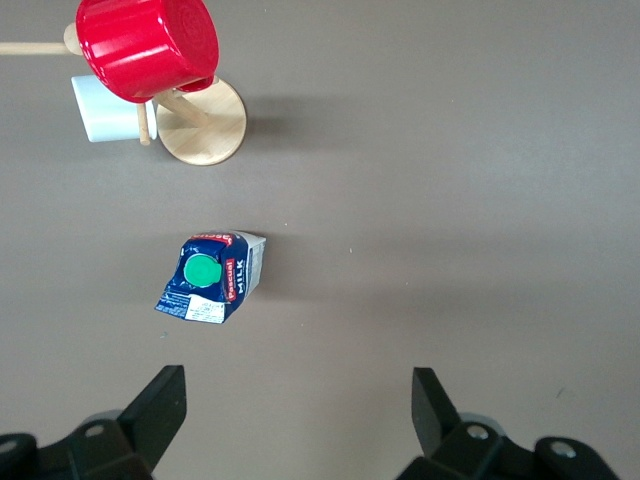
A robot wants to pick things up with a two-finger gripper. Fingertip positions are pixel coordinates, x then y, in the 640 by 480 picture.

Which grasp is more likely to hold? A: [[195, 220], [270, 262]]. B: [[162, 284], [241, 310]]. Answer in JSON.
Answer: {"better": "B", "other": "slips"}

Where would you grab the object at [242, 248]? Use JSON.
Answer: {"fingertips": [[169, 269], [244, 309]]}

